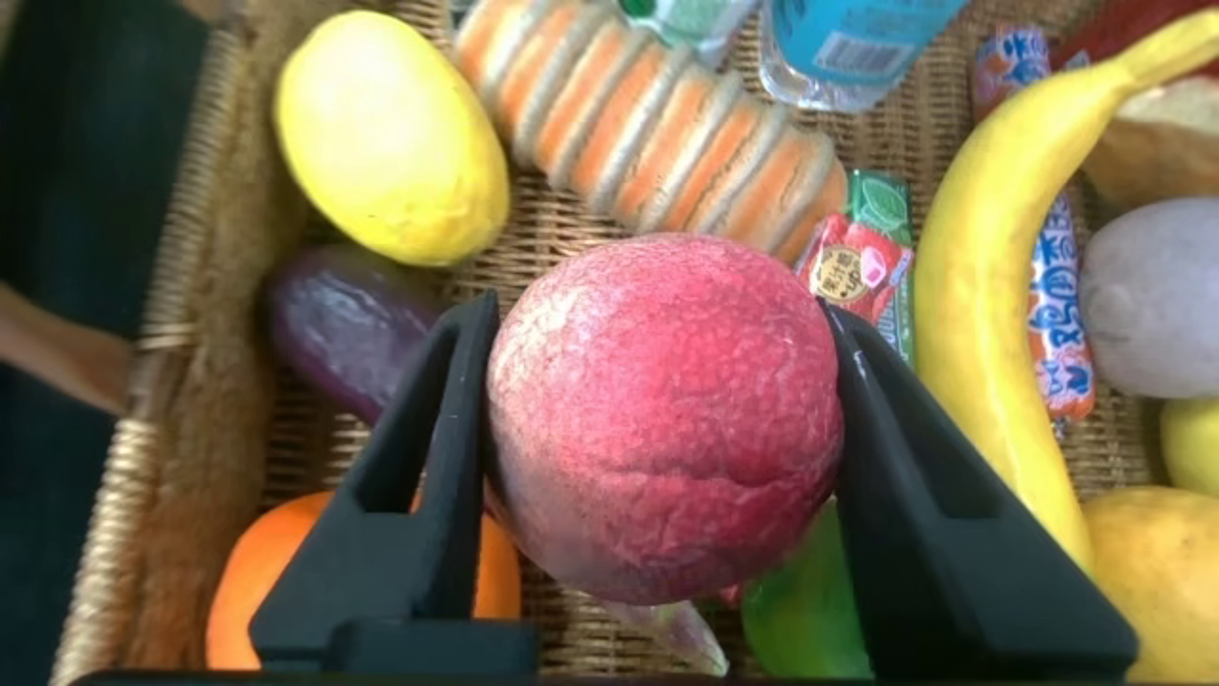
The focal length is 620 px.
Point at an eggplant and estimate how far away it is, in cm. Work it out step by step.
Pixel: (357, 307)
Edge pixels: (306, 380), (380, 256)
Apparent size = √((380 - 306)² + (380 - 256)²) = 144 px
Physical size ≈ 4.3 cm
Depth = focal length · physical size / apparent size = 620 · 4.3 / 144 = 18.5 cm
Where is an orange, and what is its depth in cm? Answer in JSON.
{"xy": [269, 544], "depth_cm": 14.1}
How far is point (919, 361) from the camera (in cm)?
21.7
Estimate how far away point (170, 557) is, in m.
0.15
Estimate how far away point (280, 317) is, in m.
0.18
